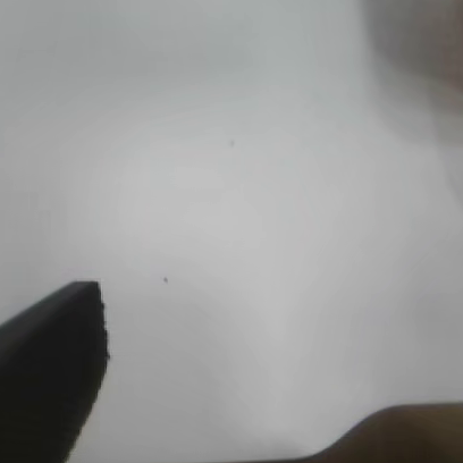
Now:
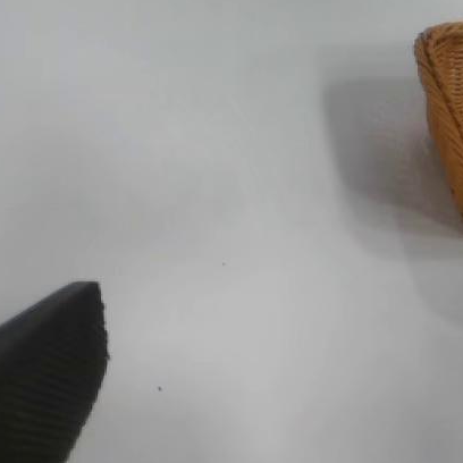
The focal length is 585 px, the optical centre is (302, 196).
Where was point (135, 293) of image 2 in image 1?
[135, 171]
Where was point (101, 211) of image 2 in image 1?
[93, 71]
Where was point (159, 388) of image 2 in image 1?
[163, 279]
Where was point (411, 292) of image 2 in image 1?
[441, 181]
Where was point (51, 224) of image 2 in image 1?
[36, 84]
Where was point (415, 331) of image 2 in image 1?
[442, 227]
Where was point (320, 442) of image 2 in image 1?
[333, 340]
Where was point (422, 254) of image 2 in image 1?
[458, 138]
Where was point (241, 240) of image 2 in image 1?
[253, 113]
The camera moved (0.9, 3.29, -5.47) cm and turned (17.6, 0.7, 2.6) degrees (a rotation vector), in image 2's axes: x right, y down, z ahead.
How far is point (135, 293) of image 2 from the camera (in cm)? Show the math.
Same point in image 1: (135, 171)
Lens distortion: small
With the camera's turn undone = (135, 171) rotated by (-17.6, -0.7, -2.6) degrees = (124, 363)
Disparity in y = 363 - 293 = 70 px
Pixels from centre = 363 - 196 = 167 px
Depth = (focal length · move down - pixels from centre · move ahead) / disparity = (585 · 3.29 - 167 · (-5.47)) / 70 = (1924.65 - (-913.49)) / 70 = 2838.14 / 70 = 40.5 cm
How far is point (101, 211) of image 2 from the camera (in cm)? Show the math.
Same point in image 1: (93, 71)
Lens distortion: small
With the camera's turn undone = (93, 71) rotated by (-17.6, -0.7, -2.6) degrees = (87, 262)
Disparity in y = 262 - 211 = 51 px
Pixels from centre = 262 - 196 = 66 px
Depth = (focal length · move down - pixels from centre · move ahead) / disparity = (585 · 3.29 - 66 · (-5.47)) / 51 = (1924.65 - (-361.02)) / 51 = 2285.67 / 51 = 44.8 cm
